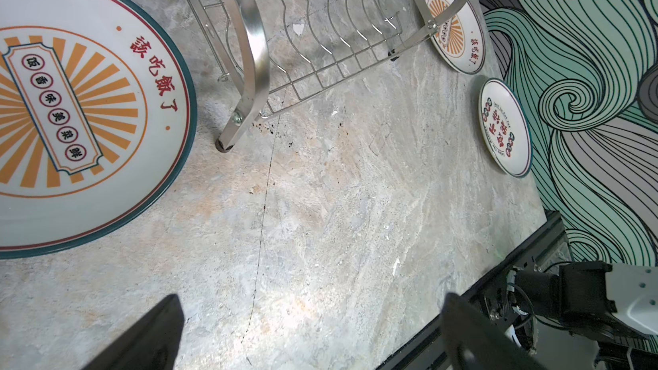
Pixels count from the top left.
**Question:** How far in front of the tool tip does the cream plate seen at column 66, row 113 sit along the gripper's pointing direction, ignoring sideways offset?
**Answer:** It's 14.0 cm.

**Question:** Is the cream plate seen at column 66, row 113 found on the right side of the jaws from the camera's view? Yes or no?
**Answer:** no

